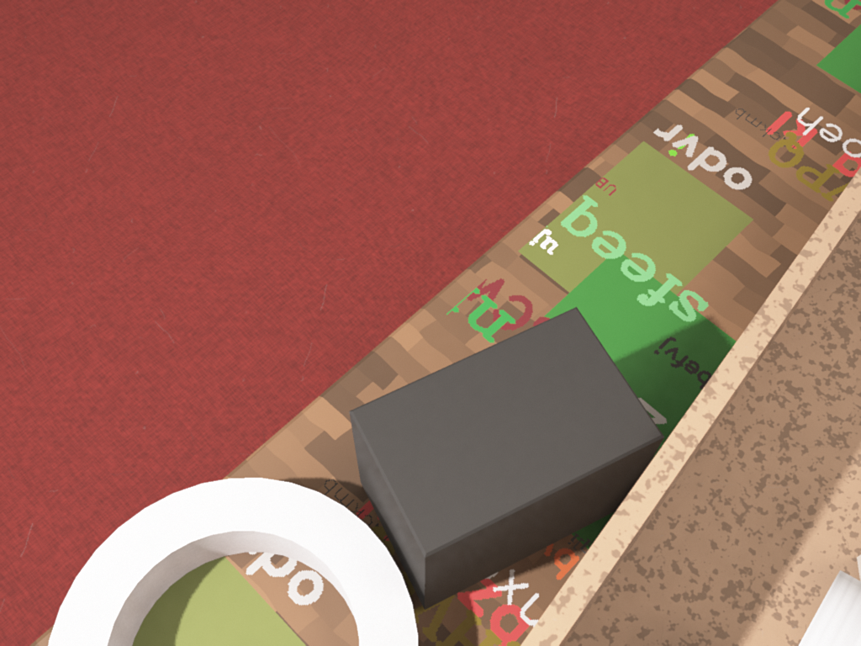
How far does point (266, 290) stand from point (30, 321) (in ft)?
0.861

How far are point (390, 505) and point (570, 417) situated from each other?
6.0cm

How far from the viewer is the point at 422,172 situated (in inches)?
47.58

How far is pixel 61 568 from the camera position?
971 mm

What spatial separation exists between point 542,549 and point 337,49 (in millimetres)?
1075

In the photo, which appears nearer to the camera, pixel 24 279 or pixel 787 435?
pixel 787 435

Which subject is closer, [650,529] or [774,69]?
[650,529]

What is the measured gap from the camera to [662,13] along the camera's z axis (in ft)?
4.402

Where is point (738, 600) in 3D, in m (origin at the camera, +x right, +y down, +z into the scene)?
(0.101, 0.091, 0.326)

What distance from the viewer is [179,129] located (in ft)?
4.067

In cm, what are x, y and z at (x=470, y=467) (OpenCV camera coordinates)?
(1.1, 4.1, 28.5)

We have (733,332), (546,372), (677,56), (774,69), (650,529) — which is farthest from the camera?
(677,56)

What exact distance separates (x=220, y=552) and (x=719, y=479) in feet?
0.567

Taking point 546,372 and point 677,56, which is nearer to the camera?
point 546,372

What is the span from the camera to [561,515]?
30.9 centimetres

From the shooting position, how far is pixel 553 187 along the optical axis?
1198 millimetres

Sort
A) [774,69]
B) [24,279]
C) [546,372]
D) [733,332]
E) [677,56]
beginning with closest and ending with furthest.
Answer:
[546,372]
[733,332]
[774,69]
[24,279]
[677,56]

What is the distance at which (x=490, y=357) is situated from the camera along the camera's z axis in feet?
0.992

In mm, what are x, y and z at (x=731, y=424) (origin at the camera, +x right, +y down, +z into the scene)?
(108, 36, 357)

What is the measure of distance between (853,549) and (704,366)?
0.266ft

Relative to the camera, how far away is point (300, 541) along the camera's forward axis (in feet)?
1.029

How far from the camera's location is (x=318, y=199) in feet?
3.898

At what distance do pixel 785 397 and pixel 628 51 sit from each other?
102.9cm
